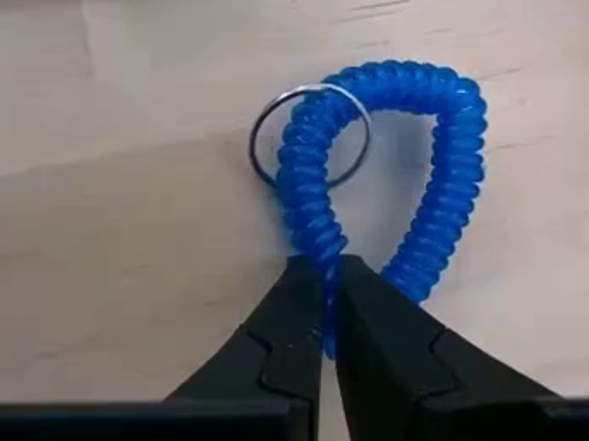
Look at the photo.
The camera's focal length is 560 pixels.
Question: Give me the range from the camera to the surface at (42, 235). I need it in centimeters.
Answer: 10.1 cm

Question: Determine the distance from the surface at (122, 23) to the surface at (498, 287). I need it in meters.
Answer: 0.097 m

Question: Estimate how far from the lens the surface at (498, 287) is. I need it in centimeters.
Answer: 12.7 cm

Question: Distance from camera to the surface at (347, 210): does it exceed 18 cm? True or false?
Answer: false

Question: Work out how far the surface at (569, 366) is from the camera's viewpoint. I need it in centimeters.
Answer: 13.2 cm

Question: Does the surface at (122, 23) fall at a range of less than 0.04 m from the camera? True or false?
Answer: false

